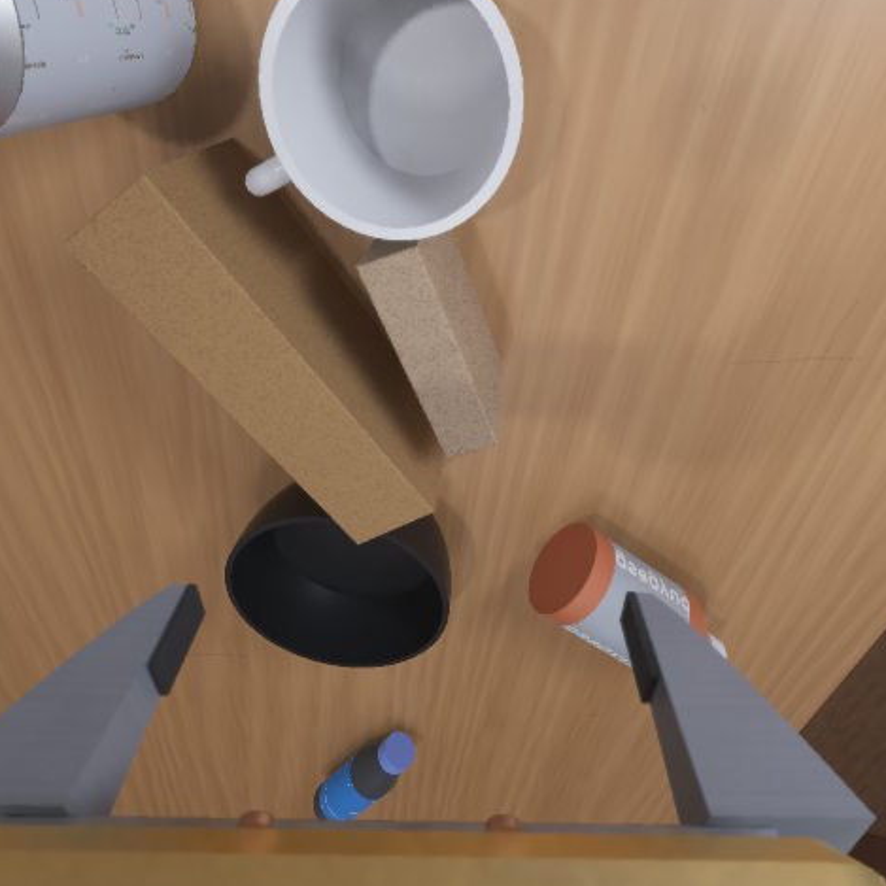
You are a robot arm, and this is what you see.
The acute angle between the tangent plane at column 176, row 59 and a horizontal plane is 90°.
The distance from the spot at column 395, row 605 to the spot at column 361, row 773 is 21.2 centimetres.
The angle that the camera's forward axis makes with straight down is 37°.
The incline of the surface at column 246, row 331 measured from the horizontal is 0°.
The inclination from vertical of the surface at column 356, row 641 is 5°.
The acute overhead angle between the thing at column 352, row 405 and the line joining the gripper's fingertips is 56°.
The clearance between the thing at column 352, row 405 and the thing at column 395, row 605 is 0.8 centimetres.
